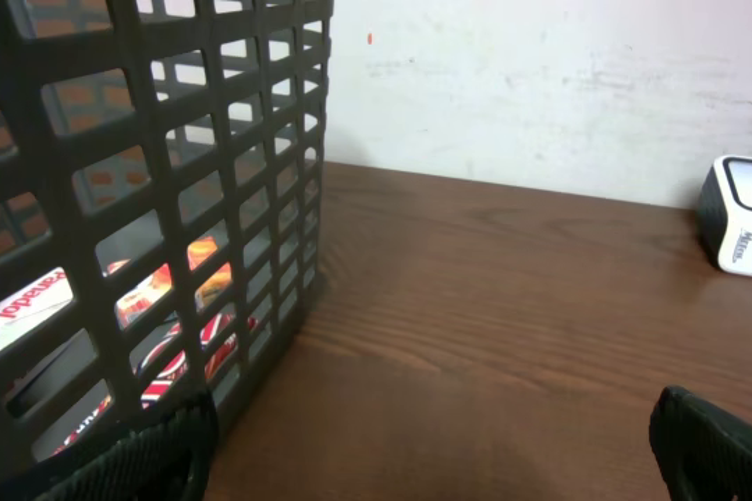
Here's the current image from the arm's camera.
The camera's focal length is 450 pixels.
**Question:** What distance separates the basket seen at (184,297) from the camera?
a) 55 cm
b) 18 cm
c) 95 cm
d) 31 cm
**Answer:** b)

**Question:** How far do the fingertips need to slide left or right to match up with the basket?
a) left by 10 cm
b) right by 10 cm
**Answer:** a)

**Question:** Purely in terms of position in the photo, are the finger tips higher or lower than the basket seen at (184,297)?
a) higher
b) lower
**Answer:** b)

